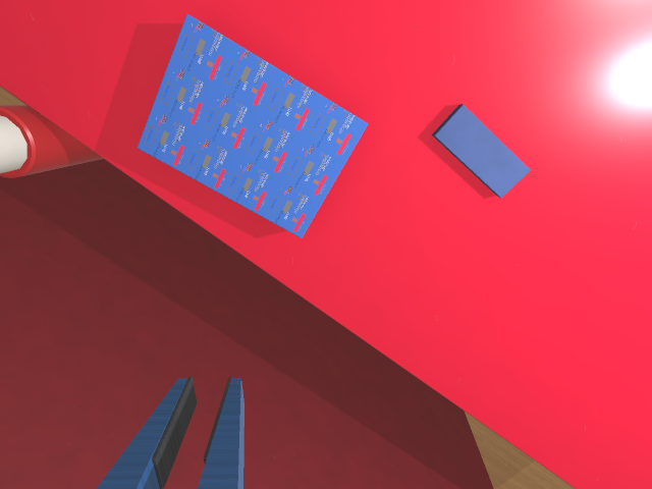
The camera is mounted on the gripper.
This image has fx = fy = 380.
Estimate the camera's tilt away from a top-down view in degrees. 20 degrees
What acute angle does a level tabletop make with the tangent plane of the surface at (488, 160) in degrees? 0 degrees
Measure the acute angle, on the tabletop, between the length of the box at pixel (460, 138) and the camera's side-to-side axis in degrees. 40 degrees
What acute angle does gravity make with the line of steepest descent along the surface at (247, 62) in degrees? 90 degrees
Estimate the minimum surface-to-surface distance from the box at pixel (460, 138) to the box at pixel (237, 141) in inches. 3 inches
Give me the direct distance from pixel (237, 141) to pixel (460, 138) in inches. 10 inches
